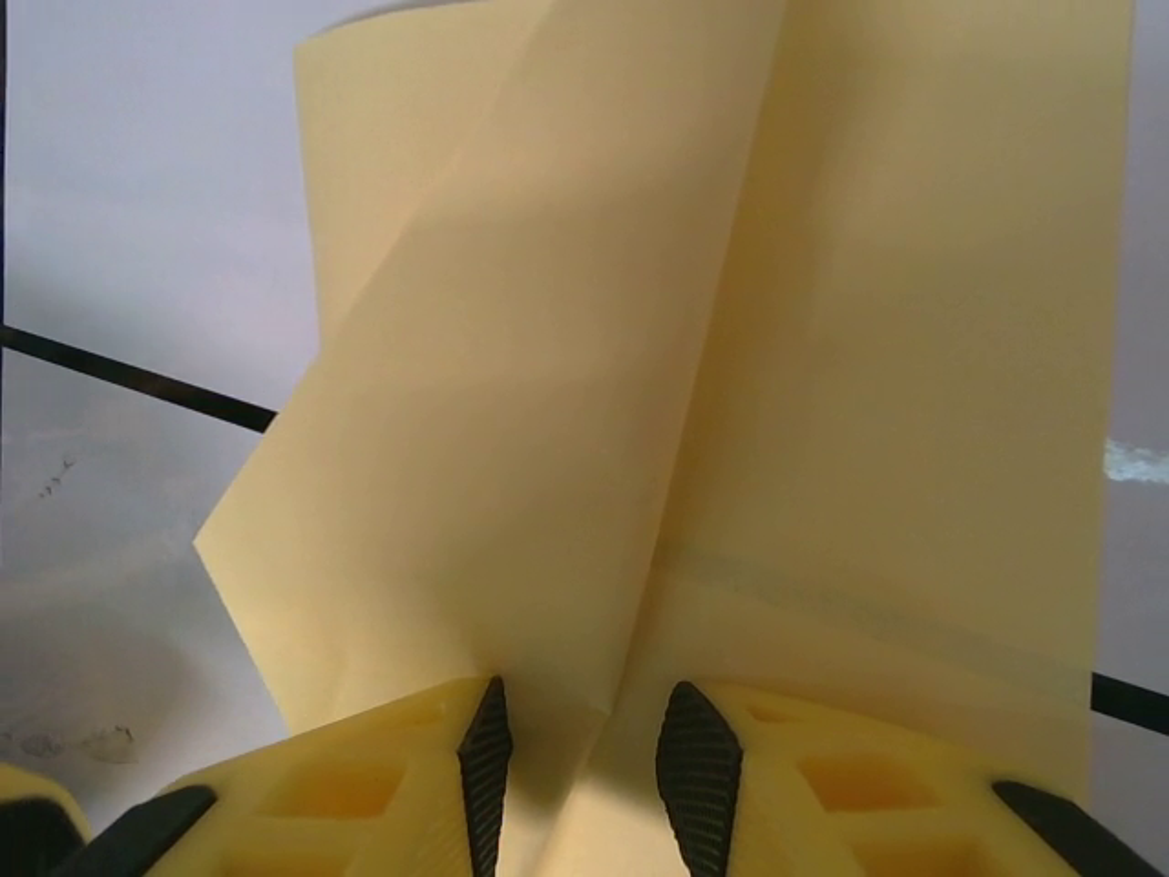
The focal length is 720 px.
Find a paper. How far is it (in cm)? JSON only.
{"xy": [874, 543], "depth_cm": 7.9}
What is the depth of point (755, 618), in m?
0.085
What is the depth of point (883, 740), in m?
0.070
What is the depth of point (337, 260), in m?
0.099
